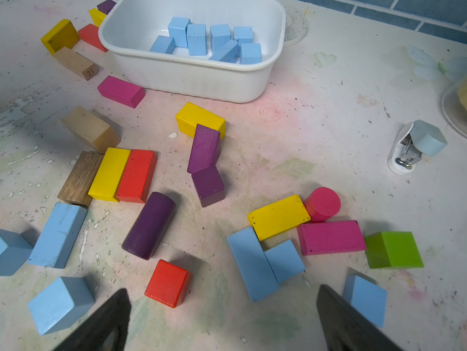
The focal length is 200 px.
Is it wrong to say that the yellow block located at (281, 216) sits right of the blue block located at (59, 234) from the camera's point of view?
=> no
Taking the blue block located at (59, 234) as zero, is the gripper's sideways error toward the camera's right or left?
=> right
